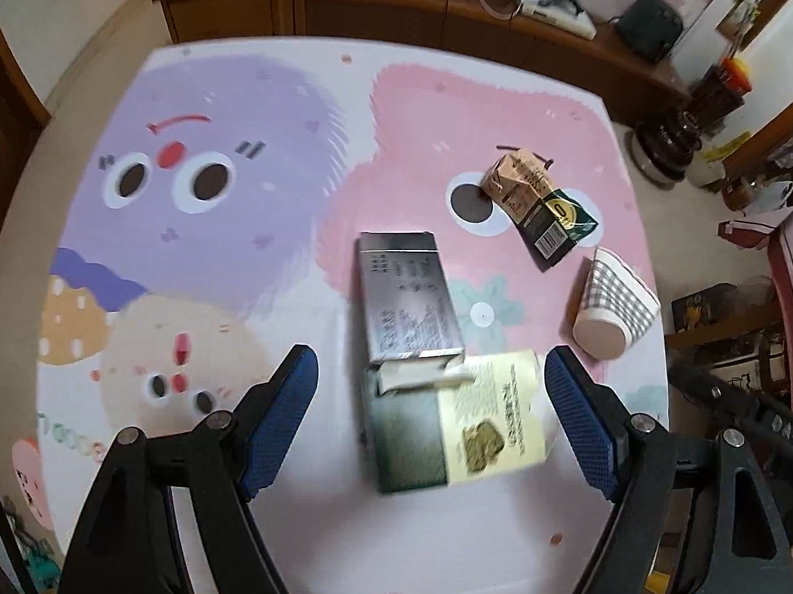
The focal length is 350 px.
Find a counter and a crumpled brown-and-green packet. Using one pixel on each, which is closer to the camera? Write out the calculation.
Counter: at (485, 545), depth: about 21.0 cm
Crumpled brown-and-green packet: at (536, 205), depth: about 29.3 cm
Compare the depths: 21.0 < 29.3
Closer to the camera: counter
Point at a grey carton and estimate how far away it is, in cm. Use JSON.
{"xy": [409, 298], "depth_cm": 24.1}
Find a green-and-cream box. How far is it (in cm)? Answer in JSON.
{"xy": [463, 429], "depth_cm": 21.5}
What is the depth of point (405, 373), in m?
0.218
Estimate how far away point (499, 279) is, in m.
0.295
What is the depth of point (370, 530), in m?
0.201
